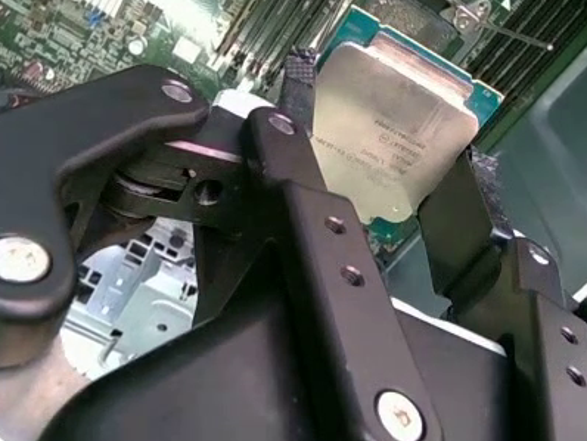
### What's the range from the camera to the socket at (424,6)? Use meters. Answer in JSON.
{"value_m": 0.306}

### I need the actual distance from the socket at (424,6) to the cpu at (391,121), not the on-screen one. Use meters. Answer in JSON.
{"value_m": 0.195}

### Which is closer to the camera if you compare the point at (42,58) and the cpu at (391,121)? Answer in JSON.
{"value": "cpu at (391,121)"}

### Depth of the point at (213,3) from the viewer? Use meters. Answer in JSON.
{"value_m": 0.317}

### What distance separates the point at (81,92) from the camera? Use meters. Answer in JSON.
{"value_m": 0.092}

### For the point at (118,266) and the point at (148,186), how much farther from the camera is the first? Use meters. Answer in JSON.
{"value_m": 0.279}

